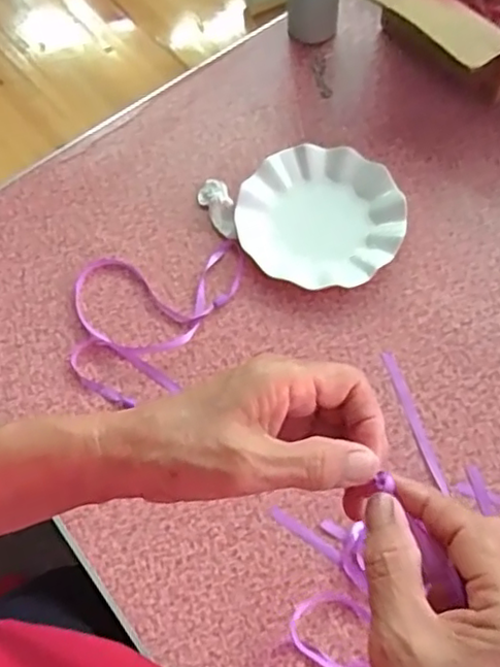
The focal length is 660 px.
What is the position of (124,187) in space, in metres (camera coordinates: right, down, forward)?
(-0.150, -0.175, 0.783)

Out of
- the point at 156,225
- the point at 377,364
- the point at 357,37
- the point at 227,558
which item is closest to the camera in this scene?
the point at 227,558

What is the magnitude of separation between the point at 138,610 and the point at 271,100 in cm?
60.2

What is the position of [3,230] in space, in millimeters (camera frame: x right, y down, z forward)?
(-286, -120, 765)

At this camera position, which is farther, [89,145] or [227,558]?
[89,145]

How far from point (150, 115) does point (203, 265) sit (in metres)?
0.23

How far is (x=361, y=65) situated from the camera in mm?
839

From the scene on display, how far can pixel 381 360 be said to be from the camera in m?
0.67

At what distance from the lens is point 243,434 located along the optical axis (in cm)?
29.0

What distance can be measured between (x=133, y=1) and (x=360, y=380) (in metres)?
0.91

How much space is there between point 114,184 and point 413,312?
38.2 centimetres

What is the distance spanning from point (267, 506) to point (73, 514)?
18.1cm

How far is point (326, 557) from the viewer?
595 mm

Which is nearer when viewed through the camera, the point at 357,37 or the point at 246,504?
the point at 246,504

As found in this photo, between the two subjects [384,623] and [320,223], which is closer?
[384,623]

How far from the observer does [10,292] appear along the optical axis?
730mm

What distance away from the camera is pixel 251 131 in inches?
31.63

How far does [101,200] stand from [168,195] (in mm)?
80

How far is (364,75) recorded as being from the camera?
83.0cm

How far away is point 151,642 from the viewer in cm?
57.0

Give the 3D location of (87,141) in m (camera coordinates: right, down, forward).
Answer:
(-0.201, -0.237, 0.810)

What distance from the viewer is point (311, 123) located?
2.645 ft

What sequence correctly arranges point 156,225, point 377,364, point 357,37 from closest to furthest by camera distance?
point 377,364 → point 156,225 → point 357,37
